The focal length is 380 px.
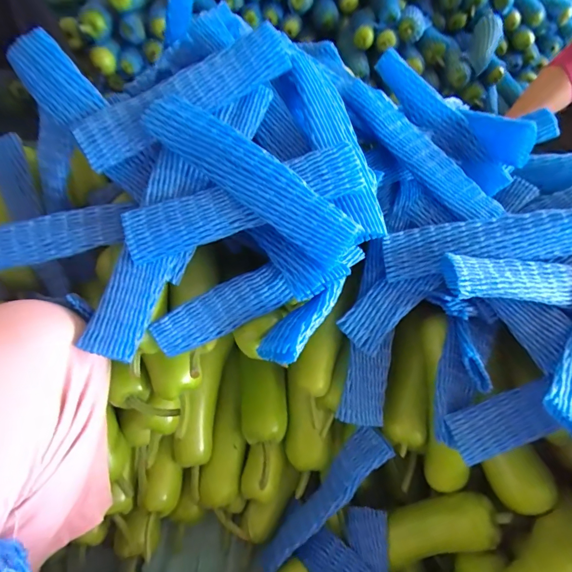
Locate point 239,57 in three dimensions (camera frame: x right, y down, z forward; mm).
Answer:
(-50, -250, 412)

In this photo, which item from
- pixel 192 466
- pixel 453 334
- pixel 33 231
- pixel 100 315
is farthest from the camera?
pixel 192 466

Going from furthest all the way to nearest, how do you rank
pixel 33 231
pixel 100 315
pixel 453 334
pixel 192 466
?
pixel 192 466, pixel 453 334, pixel 33 231, pixel 100 315

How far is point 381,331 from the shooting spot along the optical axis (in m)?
0.45

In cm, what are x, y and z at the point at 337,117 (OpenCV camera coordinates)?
(5.8, -19.1, 42.7)

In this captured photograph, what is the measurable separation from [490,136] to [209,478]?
1.924 feet

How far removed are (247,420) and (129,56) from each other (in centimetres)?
96.6

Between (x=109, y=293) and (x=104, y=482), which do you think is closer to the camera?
(x=109, y=293)

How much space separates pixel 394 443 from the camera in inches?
19.23

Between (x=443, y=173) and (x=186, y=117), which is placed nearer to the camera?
(x=186, y=117)

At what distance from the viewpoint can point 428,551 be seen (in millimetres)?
471

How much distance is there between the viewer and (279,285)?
1.293 feet

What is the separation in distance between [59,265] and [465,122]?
1.870 ft

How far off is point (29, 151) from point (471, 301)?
0.63 metres

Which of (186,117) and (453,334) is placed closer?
(186,117)

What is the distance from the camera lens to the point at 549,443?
47.2cm

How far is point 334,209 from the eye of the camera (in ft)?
1.20

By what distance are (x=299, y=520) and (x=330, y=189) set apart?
0.43m

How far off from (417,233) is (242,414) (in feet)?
1.09

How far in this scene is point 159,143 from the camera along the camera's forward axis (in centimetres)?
38.9

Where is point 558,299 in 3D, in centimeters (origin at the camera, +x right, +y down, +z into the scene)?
(28.6, 1.4, 39.5)

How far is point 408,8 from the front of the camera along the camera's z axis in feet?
3.82

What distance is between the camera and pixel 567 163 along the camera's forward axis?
510 millimetres
